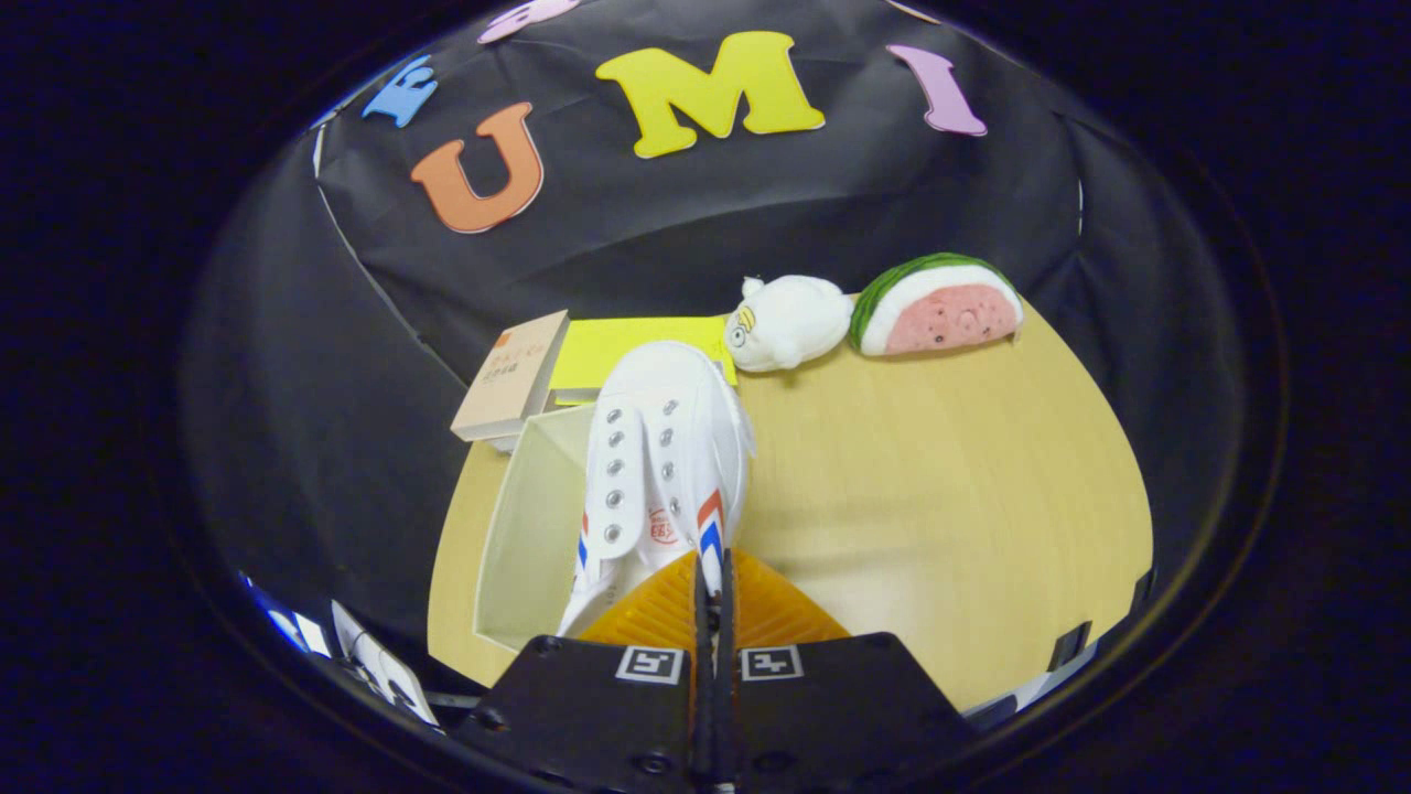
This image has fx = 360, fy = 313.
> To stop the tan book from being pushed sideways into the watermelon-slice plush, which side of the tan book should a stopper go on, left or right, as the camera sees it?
Right
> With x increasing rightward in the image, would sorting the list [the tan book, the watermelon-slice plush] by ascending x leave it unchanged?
Yes
